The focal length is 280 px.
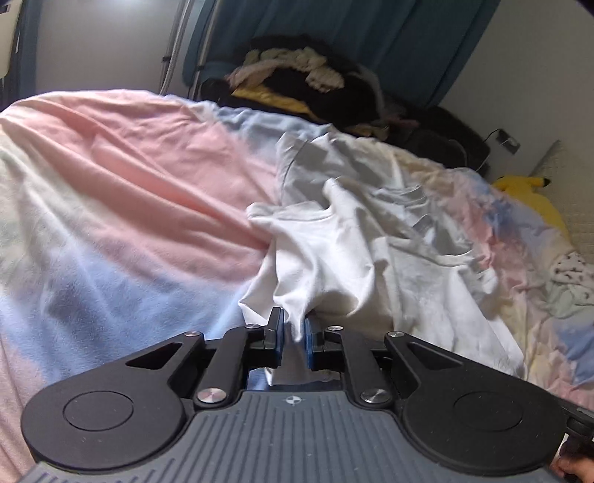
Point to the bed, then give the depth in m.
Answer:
(130, 193), 0.228 m

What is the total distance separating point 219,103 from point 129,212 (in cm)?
87.5

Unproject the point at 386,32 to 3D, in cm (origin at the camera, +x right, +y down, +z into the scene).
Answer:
(52.9, -124.7, 117.3)

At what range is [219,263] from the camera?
23.2cm

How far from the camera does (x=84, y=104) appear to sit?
0.896 ft

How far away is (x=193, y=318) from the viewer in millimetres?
188

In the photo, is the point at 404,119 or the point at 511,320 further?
the point at 404,119

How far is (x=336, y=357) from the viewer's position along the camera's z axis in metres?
0.096

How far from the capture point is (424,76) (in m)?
1.468

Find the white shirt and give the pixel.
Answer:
(334,253)

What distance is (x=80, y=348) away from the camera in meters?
0.131

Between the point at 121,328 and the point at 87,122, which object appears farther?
the point at 87,122

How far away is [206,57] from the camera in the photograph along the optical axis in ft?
2.996

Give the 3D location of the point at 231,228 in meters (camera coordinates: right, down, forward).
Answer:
(-0.059, -0.020, 0.257)

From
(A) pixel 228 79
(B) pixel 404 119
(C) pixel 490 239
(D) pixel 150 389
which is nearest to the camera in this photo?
(D) pixel 150 389

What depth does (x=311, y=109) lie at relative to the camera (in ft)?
3.425

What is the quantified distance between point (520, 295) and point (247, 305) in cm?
59.2

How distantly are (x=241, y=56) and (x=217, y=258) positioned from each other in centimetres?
133.5

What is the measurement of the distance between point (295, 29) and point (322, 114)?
2.029 feet
